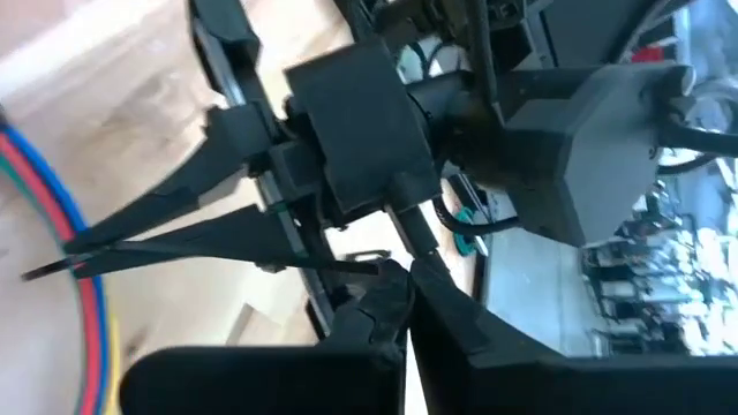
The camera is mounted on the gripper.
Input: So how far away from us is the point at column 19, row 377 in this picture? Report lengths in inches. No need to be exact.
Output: Approximately 7 inches
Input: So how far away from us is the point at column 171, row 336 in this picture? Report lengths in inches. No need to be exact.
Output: Approximately 9 inches
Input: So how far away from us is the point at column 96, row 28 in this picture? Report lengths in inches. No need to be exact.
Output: Approximately 9 inches
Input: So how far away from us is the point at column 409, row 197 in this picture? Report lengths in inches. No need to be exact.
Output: Approximately 6 inches
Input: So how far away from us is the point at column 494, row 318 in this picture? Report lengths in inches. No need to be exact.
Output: Approximately 3 inches
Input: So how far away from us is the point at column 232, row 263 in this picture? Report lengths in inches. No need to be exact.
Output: Approximately 11 inches
